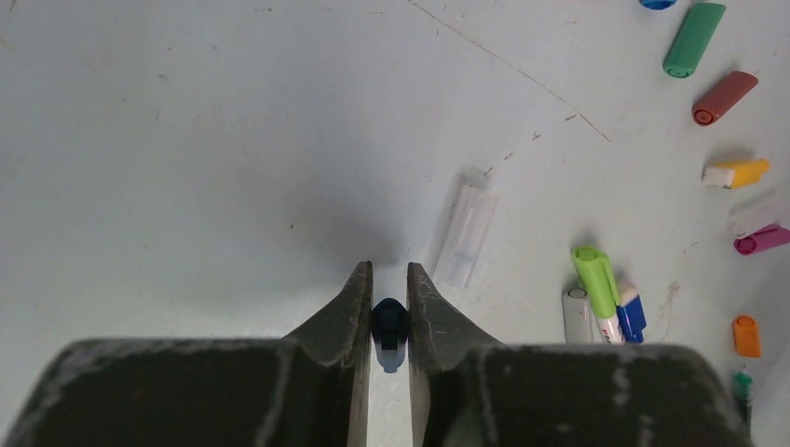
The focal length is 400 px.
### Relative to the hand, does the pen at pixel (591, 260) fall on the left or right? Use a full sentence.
For alignment with the pen at pixel (591, 260), the direction of travel is right.

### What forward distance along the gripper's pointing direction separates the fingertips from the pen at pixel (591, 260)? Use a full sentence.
The forward offset of the pen at pixel (591, 260) from the gripper's fingertips along the tool axis is 2.3 centimeters.

